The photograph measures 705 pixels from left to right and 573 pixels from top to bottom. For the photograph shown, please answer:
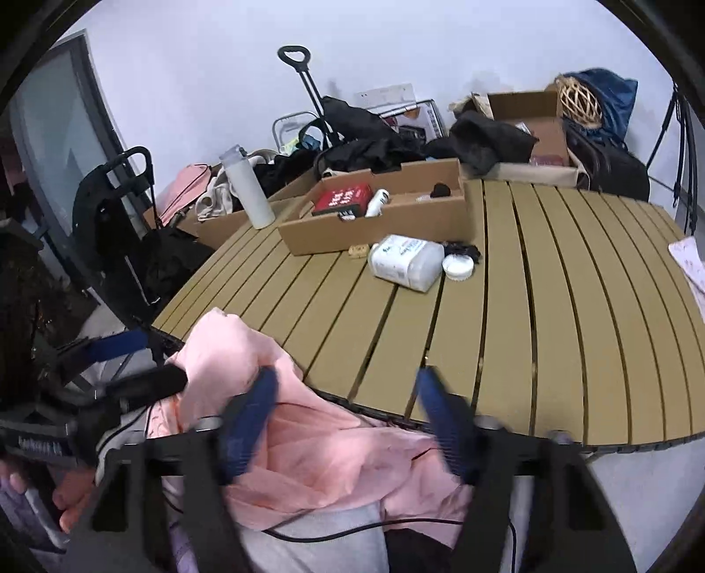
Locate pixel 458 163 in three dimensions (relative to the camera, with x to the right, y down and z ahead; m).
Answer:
(0.208, -0.255, 0.435)

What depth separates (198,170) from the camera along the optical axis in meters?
1.250

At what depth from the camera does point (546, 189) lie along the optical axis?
0.421 meters

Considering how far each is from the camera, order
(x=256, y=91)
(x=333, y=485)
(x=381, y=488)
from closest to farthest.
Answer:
(x=333, y=485), (x=381, y=488), (x=256, y=91)

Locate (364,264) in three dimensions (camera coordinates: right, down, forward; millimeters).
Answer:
(24, -53, 404)

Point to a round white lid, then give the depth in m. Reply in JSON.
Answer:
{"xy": [458, 267], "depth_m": 0.322}

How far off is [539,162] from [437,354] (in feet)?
1.911

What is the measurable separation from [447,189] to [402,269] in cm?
25.2

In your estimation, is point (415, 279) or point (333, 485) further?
point (415, 279)

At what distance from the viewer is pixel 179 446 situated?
64 mm

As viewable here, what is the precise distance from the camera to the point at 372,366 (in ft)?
0.911

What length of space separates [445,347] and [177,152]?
6.790 feet

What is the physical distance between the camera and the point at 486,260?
342mm

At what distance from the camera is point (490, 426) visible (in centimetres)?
7.4

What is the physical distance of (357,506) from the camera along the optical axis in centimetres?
17.7

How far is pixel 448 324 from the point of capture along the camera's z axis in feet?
0.934

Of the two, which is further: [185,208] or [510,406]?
[185,208]

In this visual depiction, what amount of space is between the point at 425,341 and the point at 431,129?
90.5 centimetres
